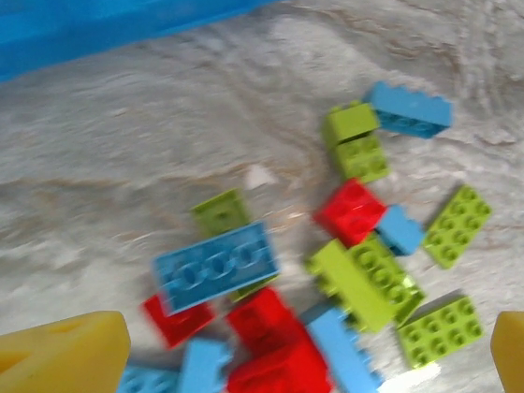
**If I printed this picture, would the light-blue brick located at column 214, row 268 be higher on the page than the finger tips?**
Yes.

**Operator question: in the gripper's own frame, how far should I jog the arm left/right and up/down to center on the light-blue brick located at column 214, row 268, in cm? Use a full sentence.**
In gripper coordinates, pointing the fingers straight at the light-blue brick located at column 214, row 268 calls for a shift of 5.2cm left and 5.3cm down.

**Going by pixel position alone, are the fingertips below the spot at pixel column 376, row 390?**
No.

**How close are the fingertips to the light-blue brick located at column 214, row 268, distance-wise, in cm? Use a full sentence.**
The light-blue brick located at column 214, row 268 is located 12.3cm from the end effector's fingertips.

